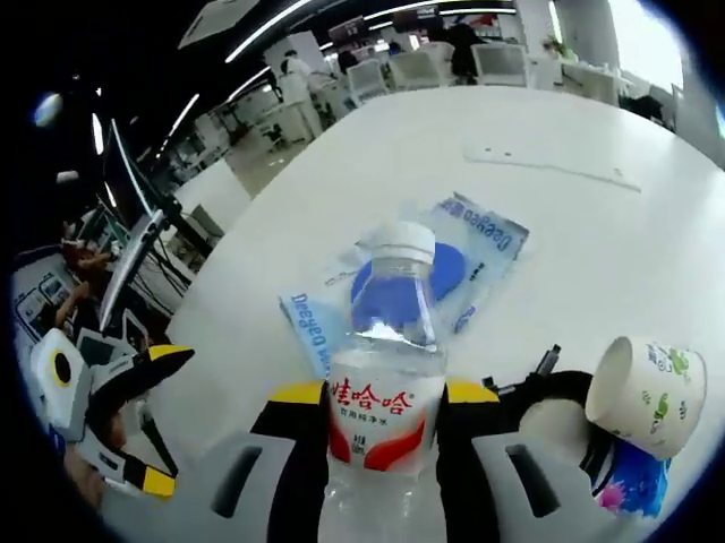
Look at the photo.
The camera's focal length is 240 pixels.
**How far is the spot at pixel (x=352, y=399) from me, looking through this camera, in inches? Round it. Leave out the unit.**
3

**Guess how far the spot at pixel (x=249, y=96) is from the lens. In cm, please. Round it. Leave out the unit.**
349

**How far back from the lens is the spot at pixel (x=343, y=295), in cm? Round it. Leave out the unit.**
22

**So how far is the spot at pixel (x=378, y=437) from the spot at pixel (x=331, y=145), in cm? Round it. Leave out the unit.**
60

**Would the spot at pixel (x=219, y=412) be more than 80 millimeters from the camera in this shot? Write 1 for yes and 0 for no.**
1

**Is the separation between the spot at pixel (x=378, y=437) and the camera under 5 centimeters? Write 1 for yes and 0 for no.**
0

